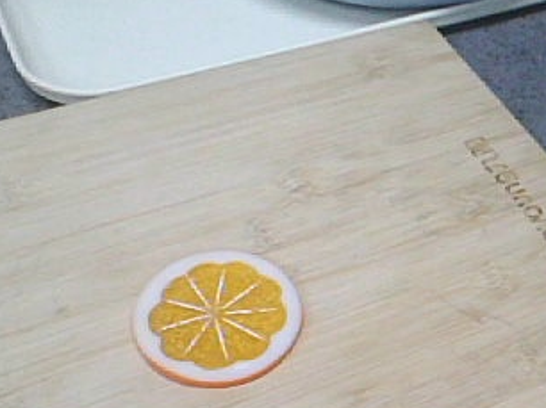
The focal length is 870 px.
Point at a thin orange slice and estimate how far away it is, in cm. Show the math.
Position in the image: (218, 319)
Edge pixels: (134, 318), (300, 318)
Apparent size = 300 - 134 = 166 px
Real size ≈ 5.6 cm
Distance = focal length · real size / apparent size = 870 · 5.6 / 166 = 29.3 cm
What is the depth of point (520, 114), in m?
0.41
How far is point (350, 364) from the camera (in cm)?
30.0
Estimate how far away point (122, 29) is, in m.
0.42
